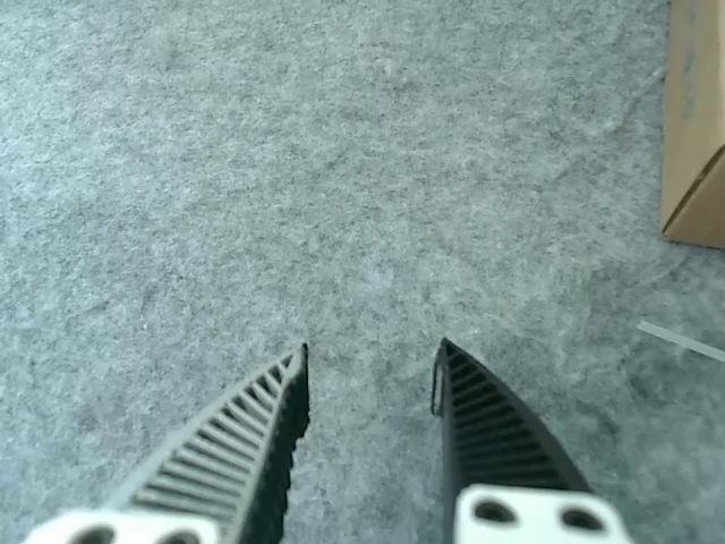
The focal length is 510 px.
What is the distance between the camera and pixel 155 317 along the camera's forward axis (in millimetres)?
207

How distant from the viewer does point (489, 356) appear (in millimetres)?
179

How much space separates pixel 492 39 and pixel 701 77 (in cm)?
10.6

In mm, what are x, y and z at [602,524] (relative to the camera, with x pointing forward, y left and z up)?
(72, -34, -35)

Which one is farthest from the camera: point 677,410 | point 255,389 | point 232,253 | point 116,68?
point 116,68

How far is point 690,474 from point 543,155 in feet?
0.42

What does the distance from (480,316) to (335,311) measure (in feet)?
0.18

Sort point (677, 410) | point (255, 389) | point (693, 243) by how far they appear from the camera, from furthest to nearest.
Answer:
point (693, 243), point (677, 410), point (255, 389)

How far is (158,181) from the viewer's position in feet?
0.79

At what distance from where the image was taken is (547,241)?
0.646 feet

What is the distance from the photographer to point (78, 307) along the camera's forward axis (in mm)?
214

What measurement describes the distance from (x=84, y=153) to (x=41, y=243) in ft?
0.17

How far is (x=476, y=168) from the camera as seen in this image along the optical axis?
0.22 meters

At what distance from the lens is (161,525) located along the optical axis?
71mm

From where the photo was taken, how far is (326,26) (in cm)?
27.7

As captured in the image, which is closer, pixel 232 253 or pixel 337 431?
pixel 337 431

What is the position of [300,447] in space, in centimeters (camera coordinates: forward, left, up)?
(17.4, 2.0, -5.9)

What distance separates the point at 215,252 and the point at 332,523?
0.383ft

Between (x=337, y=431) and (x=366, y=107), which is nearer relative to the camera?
(x=337, y=431)

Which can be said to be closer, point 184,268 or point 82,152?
point 184,268

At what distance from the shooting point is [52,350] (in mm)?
206

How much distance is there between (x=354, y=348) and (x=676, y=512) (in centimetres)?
11.1

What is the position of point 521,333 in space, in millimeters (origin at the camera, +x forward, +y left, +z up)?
(181, -57, -21)
